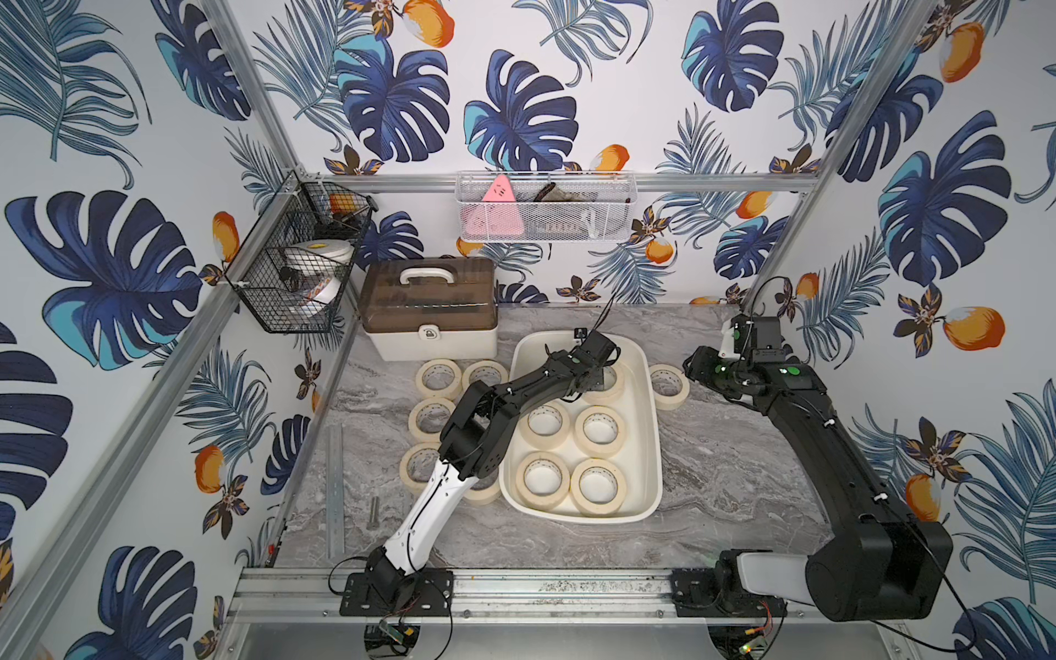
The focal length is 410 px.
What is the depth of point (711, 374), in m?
0.73
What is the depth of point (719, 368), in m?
0.71
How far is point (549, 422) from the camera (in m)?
0.99
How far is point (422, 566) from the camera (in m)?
0.68
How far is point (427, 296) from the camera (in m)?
0.97
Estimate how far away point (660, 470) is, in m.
0.82
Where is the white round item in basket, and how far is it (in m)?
(316, 256), 0.806 m
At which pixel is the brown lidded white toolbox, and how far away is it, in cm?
(418, 310), 98.4 cm
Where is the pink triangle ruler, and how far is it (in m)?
(497, 215), 0.885 m
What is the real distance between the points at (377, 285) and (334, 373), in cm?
30.0
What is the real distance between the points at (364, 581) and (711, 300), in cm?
114.9
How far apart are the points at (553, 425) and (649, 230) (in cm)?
56.2
